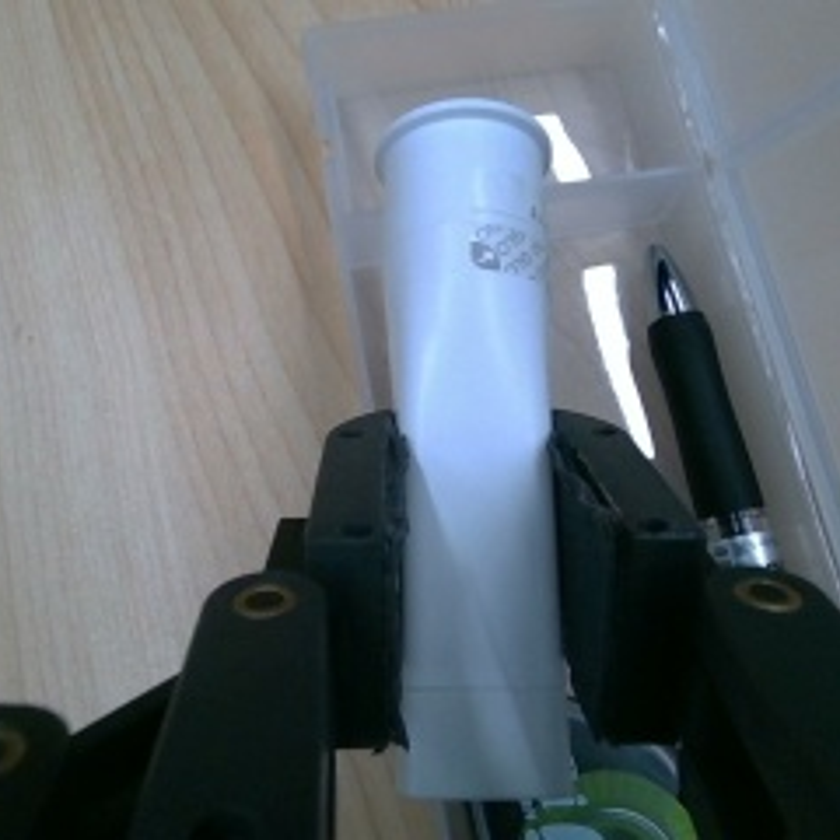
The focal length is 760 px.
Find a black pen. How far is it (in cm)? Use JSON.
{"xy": [680, 337], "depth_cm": 14.0}
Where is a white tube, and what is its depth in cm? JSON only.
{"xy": [463, 148], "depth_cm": 8.3}
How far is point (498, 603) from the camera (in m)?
0.076
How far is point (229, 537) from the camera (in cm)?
14.2
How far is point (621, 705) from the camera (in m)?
0.070
